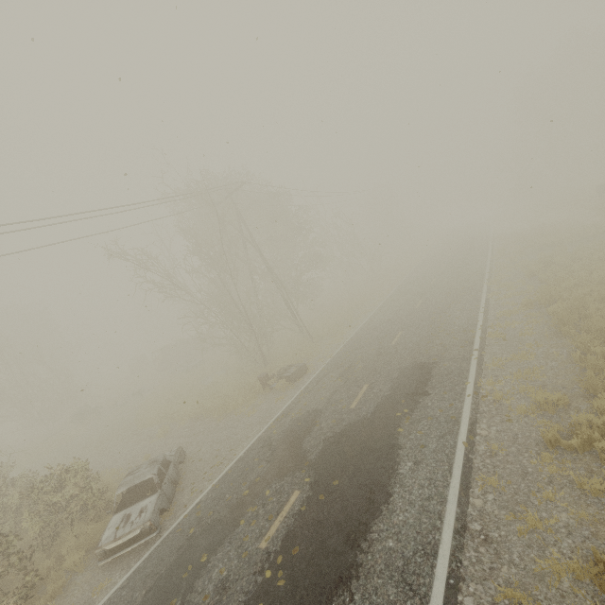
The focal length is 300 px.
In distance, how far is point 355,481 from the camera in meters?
7.29

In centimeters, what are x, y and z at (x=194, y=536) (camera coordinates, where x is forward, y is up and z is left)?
(781, -604, 280)

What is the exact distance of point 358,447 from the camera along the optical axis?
8398 millimetres

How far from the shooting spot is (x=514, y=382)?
8.75 m

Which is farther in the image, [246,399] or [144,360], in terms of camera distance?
[144,360]

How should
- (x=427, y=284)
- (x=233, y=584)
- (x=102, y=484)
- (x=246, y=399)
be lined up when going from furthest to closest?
(x=427, y=284) > (x=246, y=399) > (x=102, y=484) > (x=233, y=584)

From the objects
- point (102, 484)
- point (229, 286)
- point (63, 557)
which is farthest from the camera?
point (229, 286)

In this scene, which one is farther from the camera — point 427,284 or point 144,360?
point 144,360

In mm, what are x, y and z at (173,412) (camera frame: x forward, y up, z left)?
(18656, -6792, 7958)

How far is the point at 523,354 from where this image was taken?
970 centimetres

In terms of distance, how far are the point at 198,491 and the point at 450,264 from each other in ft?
81.4

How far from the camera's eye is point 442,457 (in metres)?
7.04

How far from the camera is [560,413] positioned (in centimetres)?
708

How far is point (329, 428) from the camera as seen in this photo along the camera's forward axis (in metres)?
9.85

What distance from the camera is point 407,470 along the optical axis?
7.03 metres

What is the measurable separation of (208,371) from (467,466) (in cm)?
2268

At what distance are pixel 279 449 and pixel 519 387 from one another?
7.43 meters

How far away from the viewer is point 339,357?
1584cm

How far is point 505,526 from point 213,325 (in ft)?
49.7

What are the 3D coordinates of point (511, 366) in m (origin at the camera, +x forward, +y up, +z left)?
(9.52, -2.01, -6.59)

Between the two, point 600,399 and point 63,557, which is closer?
point 600,399

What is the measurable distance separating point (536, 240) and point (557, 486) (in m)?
21.5
